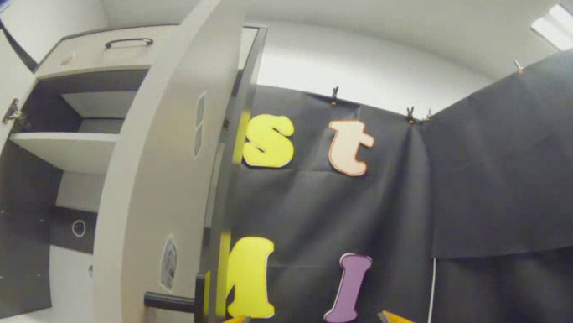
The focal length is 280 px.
1. For this image, determine the depth of the spot at (343, 119). Give it in inches. Tell me briefly.
The spot at (343, 119) appears at a camera distance of 42.7 inches.
2. For this image, determine the depth of the spot at (430, 128). Give it in inches. Tell me briefly.
The spot at (430, 128) appears at a camera distance of 40.9 inches.
3. For this image, determine the depth of the spot at (273, 37). Give it in inches. Tell me briefly.
The spot at (273, 37) appears at a camera distance of 59.7 inches.
4. For this image, determine the depth of the spot at (367, 237). Give it in inches. Tell me briefly.
The spot at (367, 237) appears at a camera distance of 33.9 inches.
5. For this image, determine the depth of the spot at (330, 291). Give it in inches. Tell me briefly.
The spot at (330, 291) appears at a camera distance of 30.8 inches.
